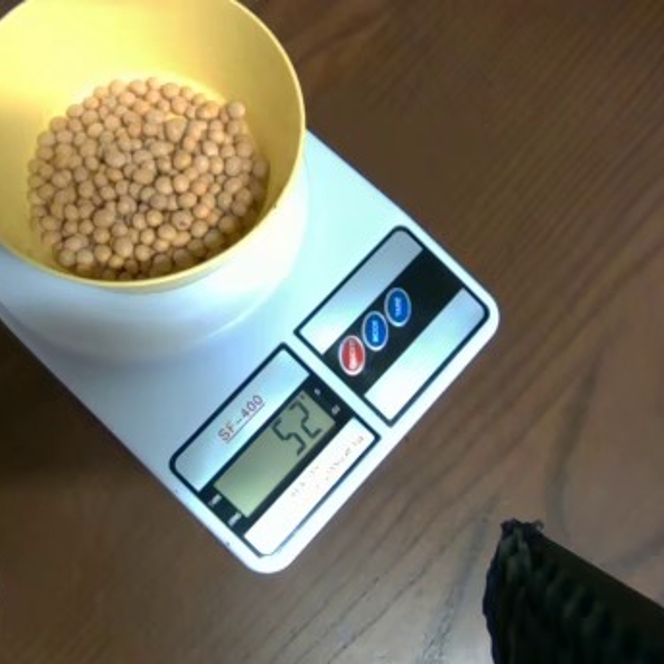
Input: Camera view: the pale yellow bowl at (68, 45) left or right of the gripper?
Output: left
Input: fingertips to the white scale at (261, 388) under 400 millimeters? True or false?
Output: true
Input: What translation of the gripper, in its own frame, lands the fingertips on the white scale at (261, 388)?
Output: 0.008 meters right, then 0.054 meters down, then 0.150 meters forward
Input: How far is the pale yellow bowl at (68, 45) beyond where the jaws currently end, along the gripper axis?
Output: 0.188 meters
